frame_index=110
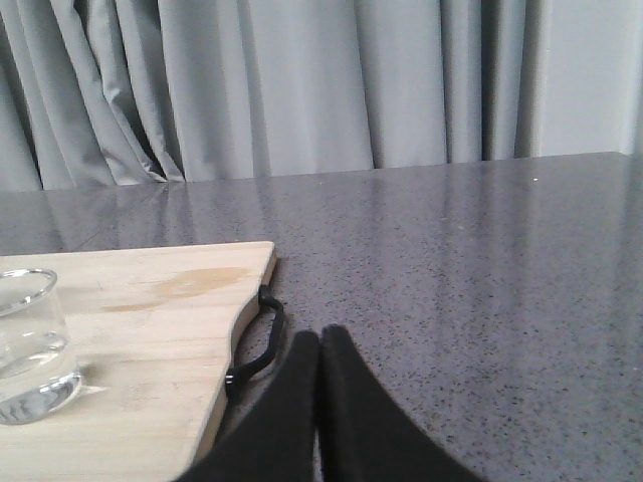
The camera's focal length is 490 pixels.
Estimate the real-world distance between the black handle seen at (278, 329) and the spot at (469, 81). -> 53.0 centimetres
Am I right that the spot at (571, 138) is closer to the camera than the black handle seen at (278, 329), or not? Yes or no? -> no
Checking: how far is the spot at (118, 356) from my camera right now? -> 28.5 centimetres
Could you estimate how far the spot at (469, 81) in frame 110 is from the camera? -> 70.1 centimetres
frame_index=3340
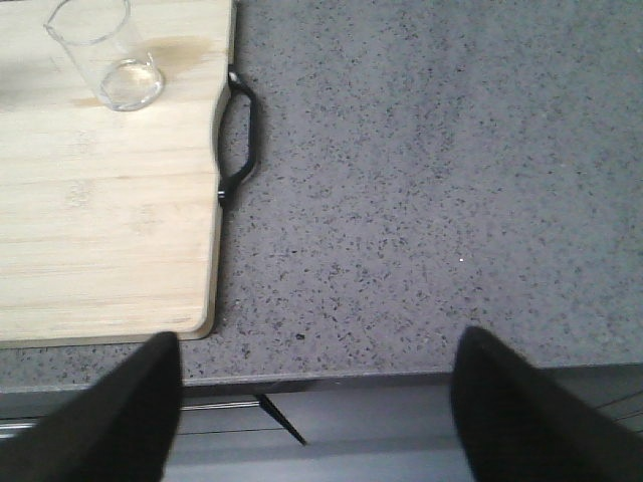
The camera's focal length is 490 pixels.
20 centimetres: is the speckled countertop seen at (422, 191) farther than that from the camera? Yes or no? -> yes
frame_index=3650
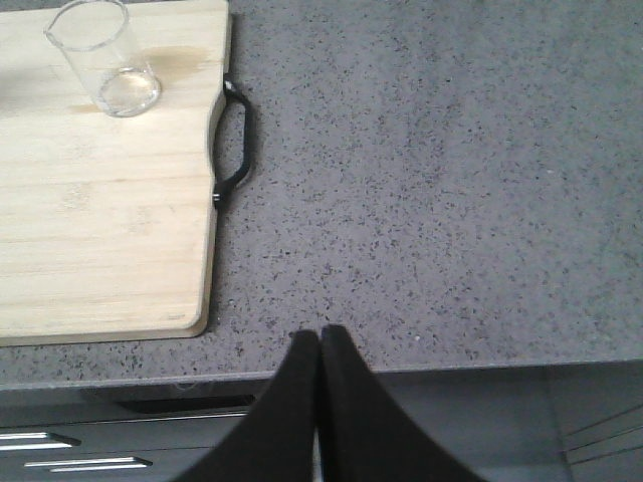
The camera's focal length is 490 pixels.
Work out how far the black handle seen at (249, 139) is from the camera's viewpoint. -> 34.3 centimetres
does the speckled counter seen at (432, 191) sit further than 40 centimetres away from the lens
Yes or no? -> no
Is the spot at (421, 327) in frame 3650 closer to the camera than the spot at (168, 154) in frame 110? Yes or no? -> yes
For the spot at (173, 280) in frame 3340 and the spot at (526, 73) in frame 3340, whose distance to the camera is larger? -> the spot at (526, 73) in frame 3340
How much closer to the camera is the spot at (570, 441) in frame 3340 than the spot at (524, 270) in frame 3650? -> 22.0 centimetres
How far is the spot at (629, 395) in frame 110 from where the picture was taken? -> 24.7 centimetres
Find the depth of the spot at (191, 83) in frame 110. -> 72.0 centimetres
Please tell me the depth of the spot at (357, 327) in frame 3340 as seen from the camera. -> 27.4 centimetres
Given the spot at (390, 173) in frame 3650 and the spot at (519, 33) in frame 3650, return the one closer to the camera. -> the spot at (390, 173) in frame 3650
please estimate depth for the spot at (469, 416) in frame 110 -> 24.2 centimetres
